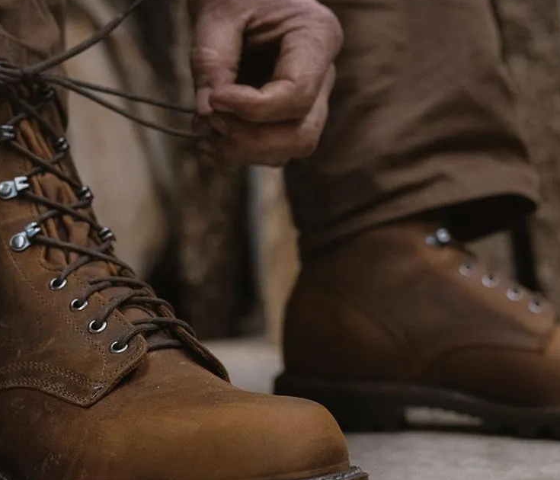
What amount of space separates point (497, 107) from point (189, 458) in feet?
1.94

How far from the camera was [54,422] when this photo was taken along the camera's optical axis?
2.12 feet

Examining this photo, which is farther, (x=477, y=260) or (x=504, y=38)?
(x=504, y=38)

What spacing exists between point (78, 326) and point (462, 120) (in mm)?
505

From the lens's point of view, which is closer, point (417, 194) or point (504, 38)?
point (417, 194)

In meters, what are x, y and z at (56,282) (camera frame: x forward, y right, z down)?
(0.70, -0.15, 0.03)

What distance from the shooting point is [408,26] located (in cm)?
104

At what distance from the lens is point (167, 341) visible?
0.69 metres

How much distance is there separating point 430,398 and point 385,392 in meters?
0.04

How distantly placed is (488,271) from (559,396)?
0.14m

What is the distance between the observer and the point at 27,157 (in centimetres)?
73

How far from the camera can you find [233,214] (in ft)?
7.59

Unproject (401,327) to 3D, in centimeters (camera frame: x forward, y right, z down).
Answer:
(101, 12, 8)

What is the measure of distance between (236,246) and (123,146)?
1.16 feet

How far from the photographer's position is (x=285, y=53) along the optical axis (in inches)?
31.2

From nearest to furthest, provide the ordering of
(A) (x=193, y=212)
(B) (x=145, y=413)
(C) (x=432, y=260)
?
(B) (x=145, y=413), (C) (x=432, y=260), (A) (x=193, y=212)

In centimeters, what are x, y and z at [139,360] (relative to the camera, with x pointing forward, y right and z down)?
(66, -9, 8)

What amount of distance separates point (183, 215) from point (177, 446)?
161 cm

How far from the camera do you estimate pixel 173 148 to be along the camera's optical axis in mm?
2270

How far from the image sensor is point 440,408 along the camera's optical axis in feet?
3.35

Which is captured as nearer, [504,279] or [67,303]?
[67,303]

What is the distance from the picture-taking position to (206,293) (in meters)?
2.20

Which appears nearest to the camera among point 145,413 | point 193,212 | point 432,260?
point 145,413
